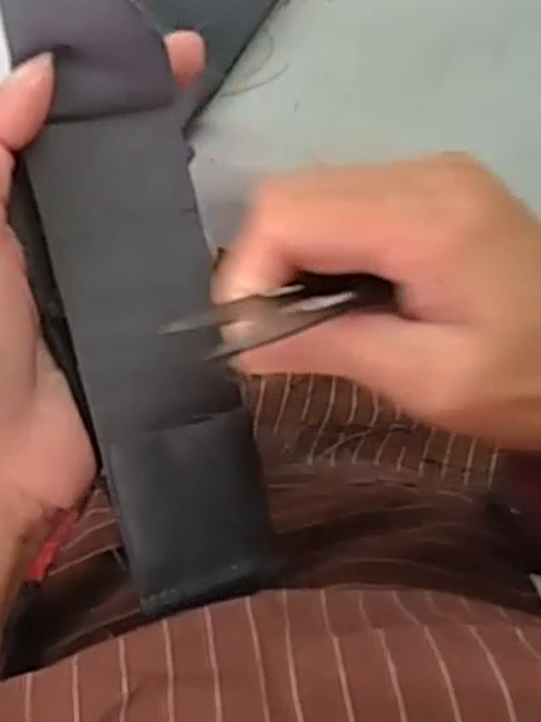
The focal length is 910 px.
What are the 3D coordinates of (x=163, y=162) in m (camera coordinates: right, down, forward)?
(-0.031, -0.057, 0.265)

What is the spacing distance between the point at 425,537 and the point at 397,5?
0.729 ft

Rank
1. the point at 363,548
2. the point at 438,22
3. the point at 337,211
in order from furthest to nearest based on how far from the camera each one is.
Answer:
the point at 438,22 > the point at 363,548 > the point at 337,211

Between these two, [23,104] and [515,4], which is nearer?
[23,104]

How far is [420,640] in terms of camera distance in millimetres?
219

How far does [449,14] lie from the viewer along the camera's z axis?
0.392 metres

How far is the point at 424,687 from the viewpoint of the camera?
203 mm

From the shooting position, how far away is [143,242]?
26.3 cm

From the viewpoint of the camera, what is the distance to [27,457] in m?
0.246

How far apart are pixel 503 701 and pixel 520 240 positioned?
0.357 ft

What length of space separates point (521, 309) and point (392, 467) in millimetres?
238

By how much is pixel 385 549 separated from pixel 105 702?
0.139 meters

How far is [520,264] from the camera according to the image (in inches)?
8.73

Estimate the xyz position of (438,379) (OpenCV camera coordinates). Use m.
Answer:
(0.040, 0.005, 0.219)

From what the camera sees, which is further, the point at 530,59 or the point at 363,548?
the point at 530,59

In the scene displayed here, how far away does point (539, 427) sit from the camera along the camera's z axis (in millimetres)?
229

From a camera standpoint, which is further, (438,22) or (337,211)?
(438,22)

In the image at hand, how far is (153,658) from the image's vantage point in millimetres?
224

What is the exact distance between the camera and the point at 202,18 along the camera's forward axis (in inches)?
14.78

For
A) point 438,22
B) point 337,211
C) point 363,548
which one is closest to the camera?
point 337,211

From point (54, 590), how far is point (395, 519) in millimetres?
133

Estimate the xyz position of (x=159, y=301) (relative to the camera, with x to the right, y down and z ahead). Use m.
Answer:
(-0.032, -0.017, 0.264)

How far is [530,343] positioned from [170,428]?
104 mm
